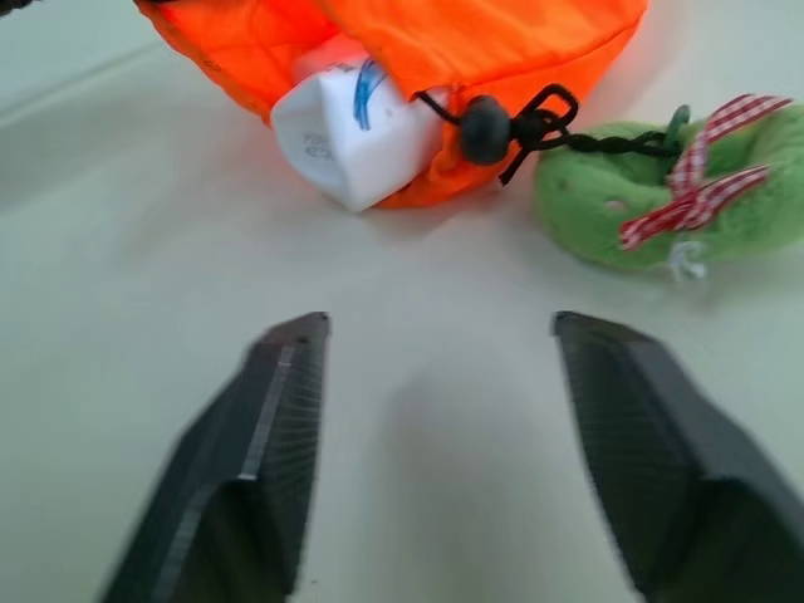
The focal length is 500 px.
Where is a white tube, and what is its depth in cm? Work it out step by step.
Pixel: (346, 132)
Endpoints: (298, 83), (410, 180)
Size in the image = sqrt((410 - 298)**2 + (180 - 83)**2) = 148 px
Physical size ~ 4.5 cm
Depth = focal length * physical size / size in the image = 500 * 4.5 / 148 = 15.2 cm
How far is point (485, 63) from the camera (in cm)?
15.4
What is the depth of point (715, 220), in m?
0.12
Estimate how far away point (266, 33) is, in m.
0.16
